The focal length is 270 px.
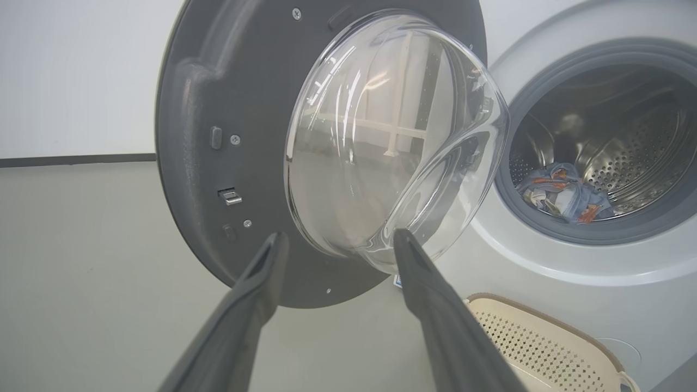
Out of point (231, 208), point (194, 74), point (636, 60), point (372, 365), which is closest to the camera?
point (194, 74)

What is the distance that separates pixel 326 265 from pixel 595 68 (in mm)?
469

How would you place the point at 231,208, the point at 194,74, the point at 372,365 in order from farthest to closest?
the point at 372,365
the point at 231,208
the point at 194,74

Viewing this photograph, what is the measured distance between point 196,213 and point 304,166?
0.092 m

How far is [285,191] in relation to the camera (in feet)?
0.785

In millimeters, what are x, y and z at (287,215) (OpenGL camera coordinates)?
(-56, -24, -249)

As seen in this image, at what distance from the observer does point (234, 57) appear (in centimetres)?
17.2

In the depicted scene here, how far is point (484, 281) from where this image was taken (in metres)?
0.575

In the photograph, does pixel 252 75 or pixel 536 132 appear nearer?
pixel 252 75

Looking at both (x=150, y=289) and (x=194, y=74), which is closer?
(x=194, y=74)

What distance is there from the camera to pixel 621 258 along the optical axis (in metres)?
0.443

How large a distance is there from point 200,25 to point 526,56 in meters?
0.452

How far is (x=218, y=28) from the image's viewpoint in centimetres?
16.3

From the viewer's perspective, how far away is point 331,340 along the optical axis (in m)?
0.585

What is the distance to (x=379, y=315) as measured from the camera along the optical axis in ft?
2.138

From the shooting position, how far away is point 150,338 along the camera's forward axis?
55.1 cm

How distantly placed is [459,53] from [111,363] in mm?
788

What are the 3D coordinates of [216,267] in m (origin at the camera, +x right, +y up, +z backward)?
(-0.112, -0.066, -0.226)

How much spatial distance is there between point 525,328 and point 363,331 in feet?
1.115

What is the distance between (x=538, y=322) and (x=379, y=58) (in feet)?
1.947

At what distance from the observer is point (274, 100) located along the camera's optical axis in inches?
7.92

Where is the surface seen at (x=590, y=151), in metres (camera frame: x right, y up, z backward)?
(0.596, 0.096, -0.634)

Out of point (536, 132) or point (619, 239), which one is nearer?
point (619, 239)
